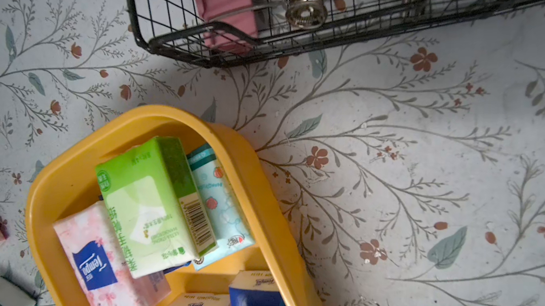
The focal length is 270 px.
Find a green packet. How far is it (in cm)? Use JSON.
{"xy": [155, 208], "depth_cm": 16.7}
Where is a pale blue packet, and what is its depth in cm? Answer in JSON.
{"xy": [225, 216], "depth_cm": 19.3}
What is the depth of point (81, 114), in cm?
24.8
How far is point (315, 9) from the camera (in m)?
0.154
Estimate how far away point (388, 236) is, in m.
0.201
